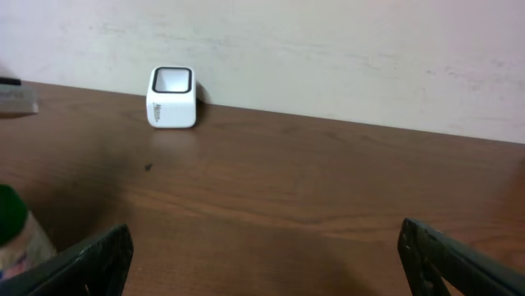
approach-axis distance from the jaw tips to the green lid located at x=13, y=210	8.7 centimeters
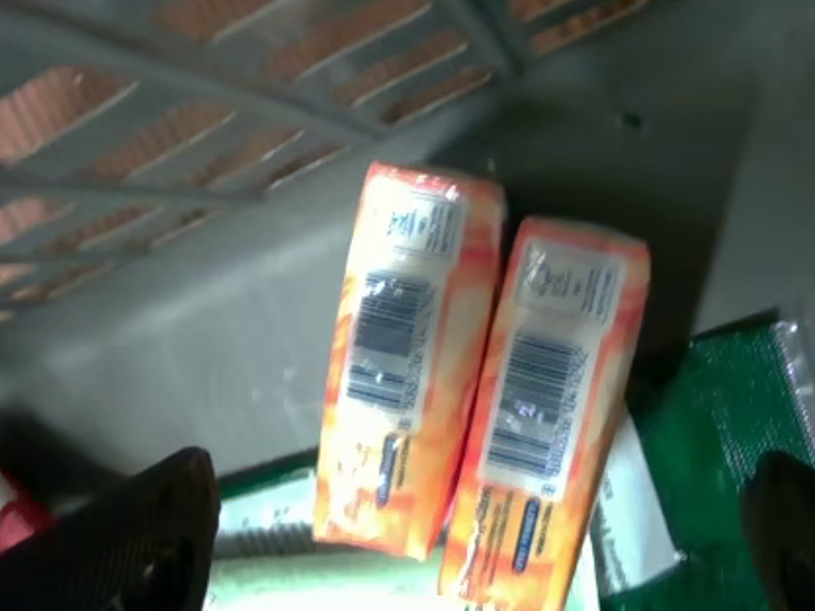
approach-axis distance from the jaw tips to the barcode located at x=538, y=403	1.8 centimeters
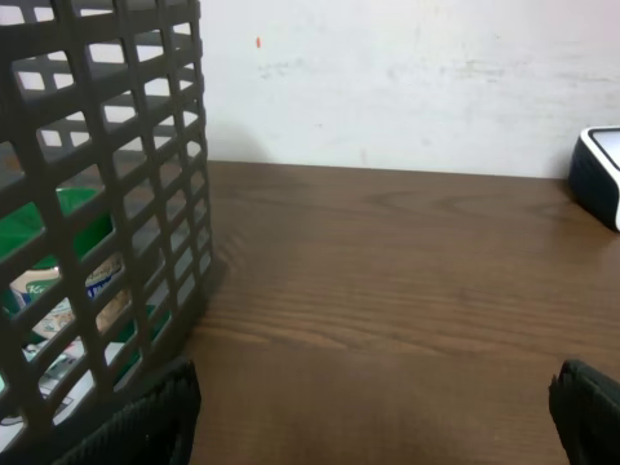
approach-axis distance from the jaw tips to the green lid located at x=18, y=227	14.5 centimeters
